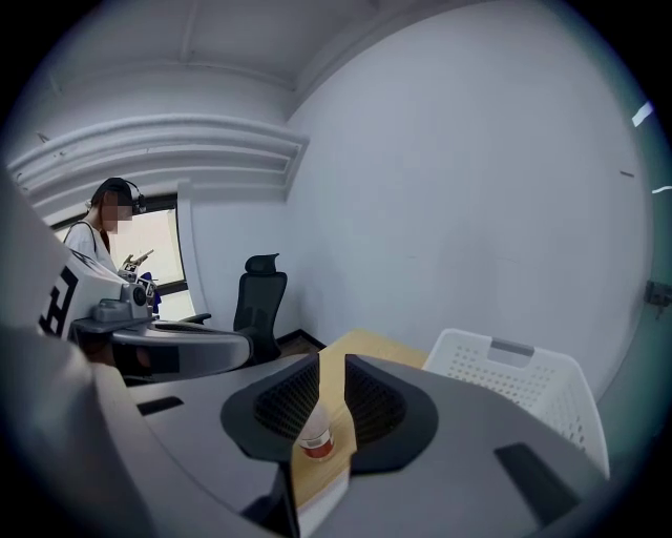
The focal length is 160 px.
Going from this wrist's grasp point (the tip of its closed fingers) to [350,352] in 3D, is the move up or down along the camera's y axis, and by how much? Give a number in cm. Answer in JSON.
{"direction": "down", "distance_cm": 22.0}

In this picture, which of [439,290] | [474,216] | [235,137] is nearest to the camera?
[474,216]

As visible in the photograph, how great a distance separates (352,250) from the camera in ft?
3.455

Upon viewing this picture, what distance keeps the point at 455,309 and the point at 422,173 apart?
0.661 meters

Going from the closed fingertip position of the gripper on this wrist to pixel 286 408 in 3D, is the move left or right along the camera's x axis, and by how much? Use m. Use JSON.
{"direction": "left", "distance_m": 0.017}

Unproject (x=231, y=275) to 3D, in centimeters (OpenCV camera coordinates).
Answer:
(-93.7, 1.5, 133.2)

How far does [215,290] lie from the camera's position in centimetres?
125.0

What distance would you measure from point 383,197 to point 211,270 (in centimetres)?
146.4

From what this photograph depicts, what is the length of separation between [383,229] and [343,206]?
1.129 ft

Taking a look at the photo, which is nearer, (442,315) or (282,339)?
(442,315)

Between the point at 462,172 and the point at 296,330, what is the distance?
6.563ft

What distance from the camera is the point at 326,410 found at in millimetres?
327

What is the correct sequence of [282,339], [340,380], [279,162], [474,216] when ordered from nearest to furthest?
[340,380] → [474,216] → [279,162] → [282,339]

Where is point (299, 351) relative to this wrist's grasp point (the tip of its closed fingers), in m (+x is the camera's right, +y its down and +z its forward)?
(-0.358, 0.799, 1.536)

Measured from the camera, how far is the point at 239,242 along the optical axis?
1.353 metres

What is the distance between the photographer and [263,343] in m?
0.993

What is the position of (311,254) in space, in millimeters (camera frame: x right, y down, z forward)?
(-193, -173, 1410)

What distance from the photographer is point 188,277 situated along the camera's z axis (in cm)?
107.6

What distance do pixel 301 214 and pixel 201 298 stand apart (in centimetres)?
118.0

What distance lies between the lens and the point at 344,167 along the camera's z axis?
0.942 meters

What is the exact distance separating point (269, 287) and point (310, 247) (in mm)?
507

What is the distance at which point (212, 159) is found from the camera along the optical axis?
105.9 centimetres

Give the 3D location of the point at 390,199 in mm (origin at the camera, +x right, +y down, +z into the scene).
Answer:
(304, -400, 777)

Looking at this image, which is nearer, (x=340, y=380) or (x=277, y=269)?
(x=340, y=380)

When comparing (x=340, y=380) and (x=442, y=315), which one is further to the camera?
(x=442, y=315)

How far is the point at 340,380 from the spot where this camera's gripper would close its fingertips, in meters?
0.399

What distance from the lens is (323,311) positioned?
1.444 m
